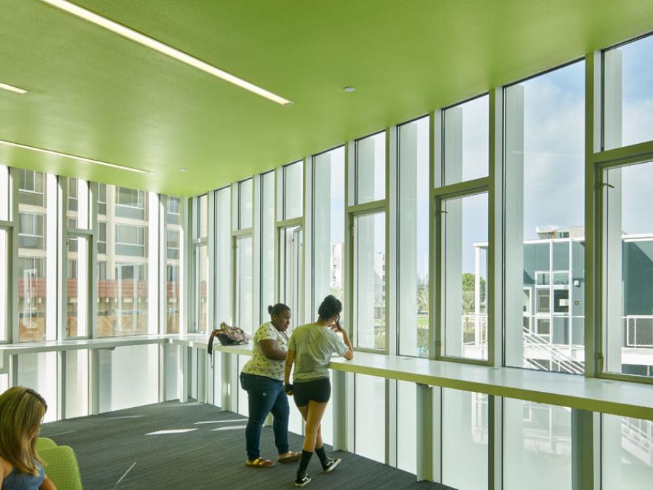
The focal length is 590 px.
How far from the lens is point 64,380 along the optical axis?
26.3 ft

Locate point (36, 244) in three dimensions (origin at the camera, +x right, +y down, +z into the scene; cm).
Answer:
(-382, 0, 796)

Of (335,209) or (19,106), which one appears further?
(335,209)

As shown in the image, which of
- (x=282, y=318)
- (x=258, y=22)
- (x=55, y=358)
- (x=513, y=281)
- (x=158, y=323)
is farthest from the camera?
(x=158, y=323)

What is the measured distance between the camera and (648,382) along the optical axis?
3.66 m

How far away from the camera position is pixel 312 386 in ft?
16.2

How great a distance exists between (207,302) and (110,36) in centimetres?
594

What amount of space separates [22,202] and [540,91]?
653cm

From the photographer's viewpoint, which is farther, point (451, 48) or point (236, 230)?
point (236, 230)

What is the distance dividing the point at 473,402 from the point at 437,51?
108 inches

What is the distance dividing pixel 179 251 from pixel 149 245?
530mm

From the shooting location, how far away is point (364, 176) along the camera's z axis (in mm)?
6207

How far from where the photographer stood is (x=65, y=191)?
826 cm

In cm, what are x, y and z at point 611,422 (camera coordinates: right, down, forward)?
(190, 118, 379)

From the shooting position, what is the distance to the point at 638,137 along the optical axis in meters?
3.78

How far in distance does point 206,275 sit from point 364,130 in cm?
435

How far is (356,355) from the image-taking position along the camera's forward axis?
5.67m

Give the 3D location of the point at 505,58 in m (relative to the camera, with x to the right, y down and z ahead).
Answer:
(1.24, -1.28, 4.04)

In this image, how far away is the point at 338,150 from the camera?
261 inches

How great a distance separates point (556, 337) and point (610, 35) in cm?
210

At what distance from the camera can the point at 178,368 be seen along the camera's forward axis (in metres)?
9.18

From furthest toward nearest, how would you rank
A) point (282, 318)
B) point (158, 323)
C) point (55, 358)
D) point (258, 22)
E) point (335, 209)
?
point (158, 323), point (55, 358), point (335, 209), point (282, 318), point (258, 22)

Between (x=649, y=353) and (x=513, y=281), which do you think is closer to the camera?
(x=649, y=353)
